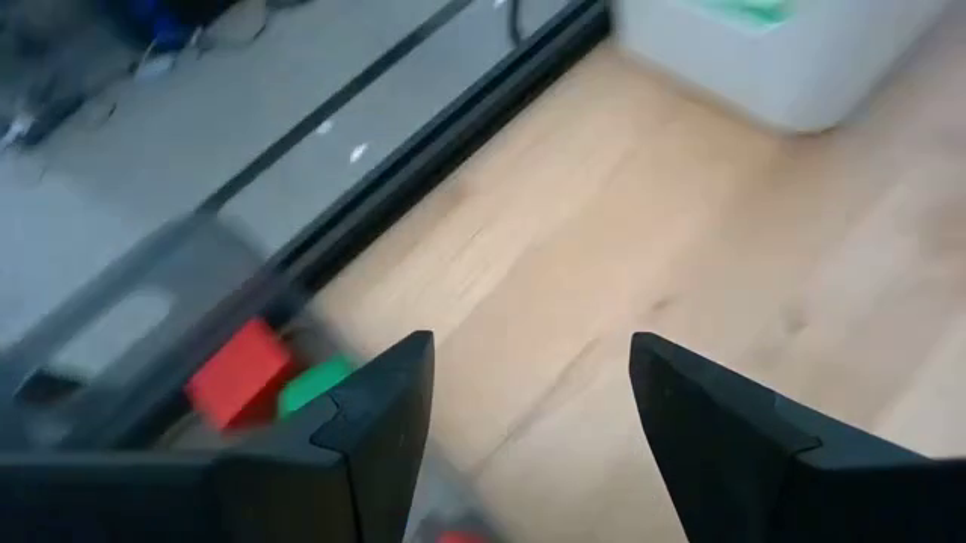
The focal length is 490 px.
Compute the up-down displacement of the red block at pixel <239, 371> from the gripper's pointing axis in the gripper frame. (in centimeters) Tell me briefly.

Around 5.2cm down, I think.

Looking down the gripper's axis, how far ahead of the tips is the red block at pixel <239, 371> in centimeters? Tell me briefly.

8.1cm more.

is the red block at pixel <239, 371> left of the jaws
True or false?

True

